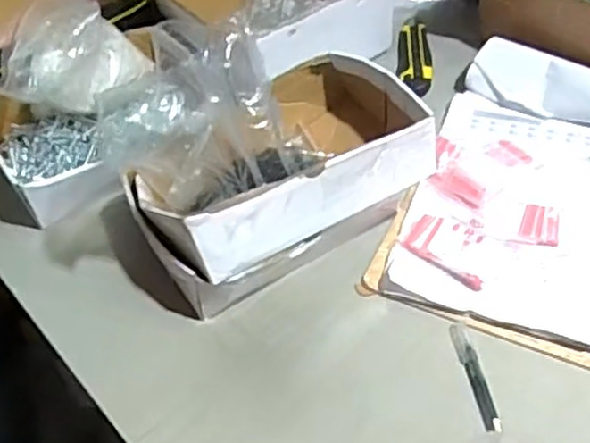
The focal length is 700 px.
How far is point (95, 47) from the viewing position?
2.319 feet

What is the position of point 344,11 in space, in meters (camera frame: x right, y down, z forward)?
(0.055, -0.231, 0.770)

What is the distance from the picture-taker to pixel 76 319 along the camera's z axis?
2.103 ft

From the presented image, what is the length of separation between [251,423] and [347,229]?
214 millimetres

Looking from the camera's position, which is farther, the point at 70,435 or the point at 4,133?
the point at 70,435

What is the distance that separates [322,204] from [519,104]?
0.308 m

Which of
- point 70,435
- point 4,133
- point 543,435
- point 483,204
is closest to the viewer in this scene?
point 543,435

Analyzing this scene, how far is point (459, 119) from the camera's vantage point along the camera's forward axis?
77.3 cm

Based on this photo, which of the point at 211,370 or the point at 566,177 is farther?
the point at 566,177

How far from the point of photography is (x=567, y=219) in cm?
66.4

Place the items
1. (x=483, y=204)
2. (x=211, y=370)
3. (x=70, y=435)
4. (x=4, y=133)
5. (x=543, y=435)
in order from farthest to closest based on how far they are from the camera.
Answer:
(x=70, y=435)
(x=4, y=133)
(x=483, y=204)
(x=211, y=370)
(x=543, y=435)

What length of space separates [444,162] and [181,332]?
31.7cm

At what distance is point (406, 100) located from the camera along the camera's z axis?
0.623 m

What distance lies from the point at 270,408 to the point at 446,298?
0.605 feet

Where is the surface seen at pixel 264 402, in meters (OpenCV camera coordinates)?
(-0.025, 0.149, 0.579)

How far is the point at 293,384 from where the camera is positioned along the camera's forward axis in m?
0.584

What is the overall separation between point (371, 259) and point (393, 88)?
0.161 m

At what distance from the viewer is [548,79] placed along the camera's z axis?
0.767 m

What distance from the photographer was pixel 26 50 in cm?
72.8

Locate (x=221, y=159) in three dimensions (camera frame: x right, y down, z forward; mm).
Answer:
(-68, -57, 653)

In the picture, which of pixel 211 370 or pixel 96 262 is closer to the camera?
pixel 211 370

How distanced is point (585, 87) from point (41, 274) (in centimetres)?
59.4

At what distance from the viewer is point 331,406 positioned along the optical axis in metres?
0.568
